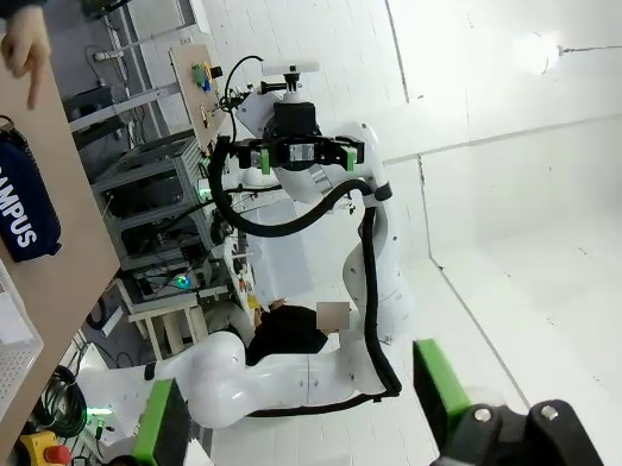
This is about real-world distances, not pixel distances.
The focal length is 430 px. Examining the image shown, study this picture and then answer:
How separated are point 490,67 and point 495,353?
2.494m

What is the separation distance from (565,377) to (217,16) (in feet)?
12.672

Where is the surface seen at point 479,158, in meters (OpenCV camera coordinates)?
(1.611, -0.709, 3.870)

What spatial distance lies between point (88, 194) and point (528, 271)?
3.675m

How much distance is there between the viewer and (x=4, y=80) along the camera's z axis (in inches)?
24.35

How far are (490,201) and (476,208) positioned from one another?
16.8 centimetres

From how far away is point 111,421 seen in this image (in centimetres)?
83.1

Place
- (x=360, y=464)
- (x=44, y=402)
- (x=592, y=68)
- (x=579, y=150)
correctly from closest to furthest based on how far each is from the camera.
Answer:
1. (x=44, y=402)
2. (x=360, y=464)
3. (x=592, y=68)
4. (x=579, y=150)

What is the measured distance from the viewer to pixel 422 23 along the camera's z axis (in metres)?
3.398

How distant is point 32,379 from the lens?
56.6 centimetres

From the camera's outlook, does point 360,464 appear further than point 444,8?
No

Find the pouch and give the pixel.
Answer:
(17, 196)

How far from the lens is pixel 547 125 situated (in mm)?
3742

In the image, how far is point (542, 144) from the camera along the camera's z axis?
150.24 inches

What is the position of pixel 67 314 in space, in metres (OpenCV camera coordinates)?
(-0.457, 0.152, 0.713)

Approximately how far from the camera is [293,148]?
0.546m

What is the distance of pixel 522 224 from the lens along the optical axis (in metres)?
4.133
